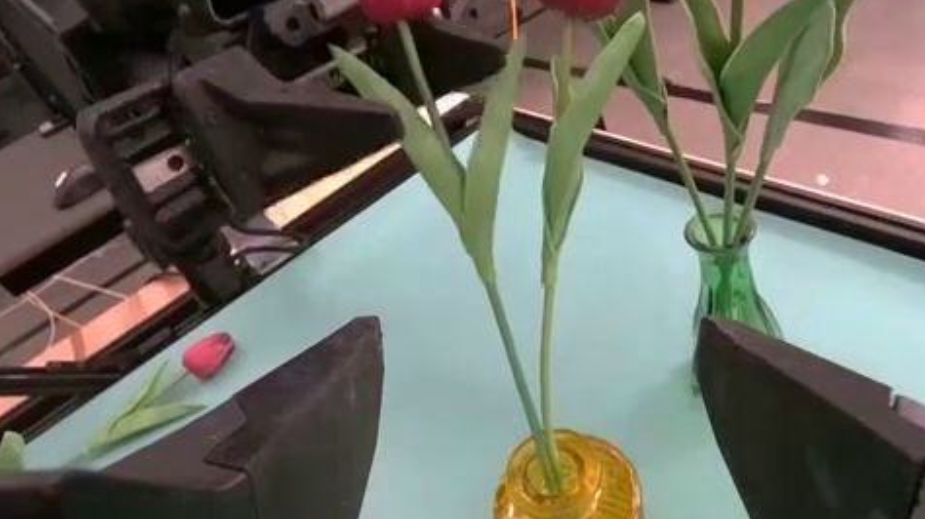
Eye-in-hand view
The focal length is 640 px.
jaw tips to the green vase at [726, 291] forward along the approach axis: 21.7 centimeters
lateral gap from the fingertips to the green vase at [726, 291]: right 11.6 centimeters
